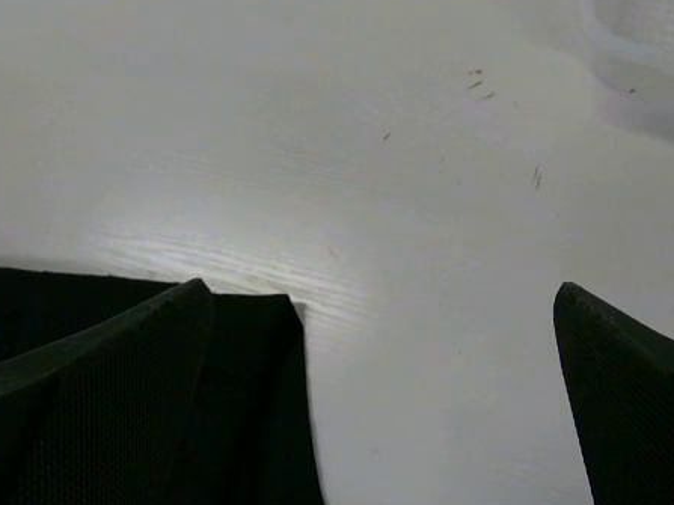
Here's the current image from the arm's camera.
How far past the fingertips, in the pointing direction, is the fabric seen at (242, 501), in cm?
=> 2.5 centimetres
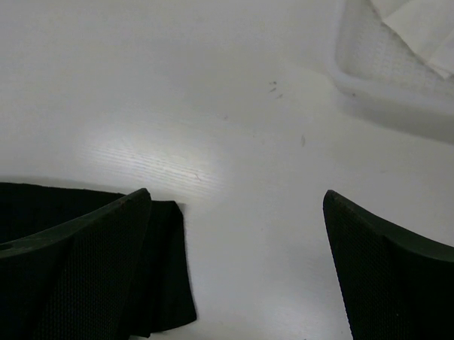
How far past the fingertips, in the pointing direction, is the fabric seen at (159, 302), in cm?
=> 2.3 centimetres
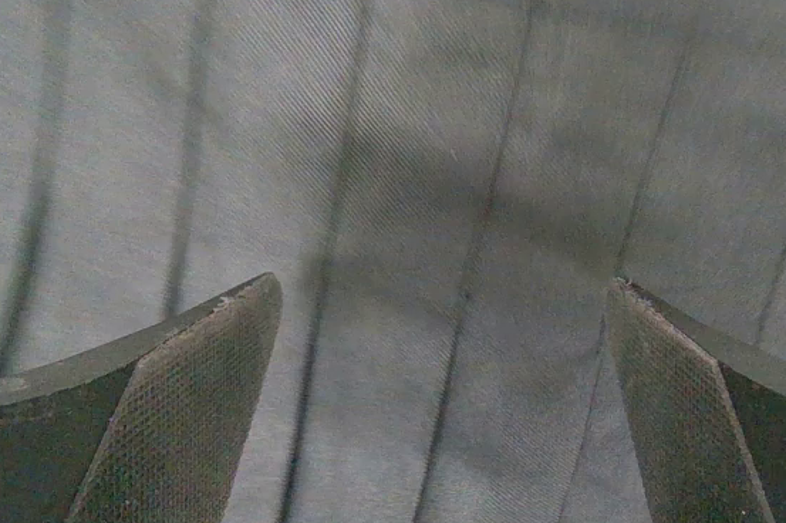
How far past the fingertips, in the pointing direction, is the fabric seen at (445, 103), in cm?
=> 3.5 centimetres
